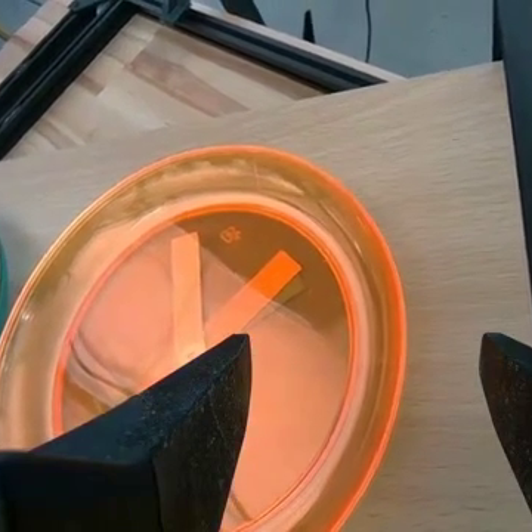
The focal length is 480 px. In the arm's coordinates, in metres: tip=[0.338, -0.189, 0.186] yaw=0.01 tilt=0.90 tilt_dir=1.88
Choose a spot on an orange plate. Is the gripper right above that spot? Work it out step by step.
Orange plate: at (123, 309)
Going straight down, the gripper lands at: (411, 391)
Error right in the picture ≈ -0.114 m
Error up in the picture ≈ 0.041 m
Picture right, in the arm's axes = (cos(yaw), sin(yaw)) = (cos(0.01), sin(0.01)) = (1.000, 0.010)
Picture up, in the arm's axes = (-sin(yaw), cos(yaw)) = (-0.010, 1.000)
Move = error right * picture right + error up * picture up = -0.114 * (1.000, 0.010) + 0.041 * (-0.010, 1.000) = (-0.114, 0.040) m
Goal = tip + move = (0.338, -0.189) + (-0.114, 0.040) = (0.224, -0.149) m
Distance to move = sqrt((-0.114)^2 + 0.040^2) = 0.121 m
Lined up (within 0.02 m)? 0.121 >= 0.02, so no
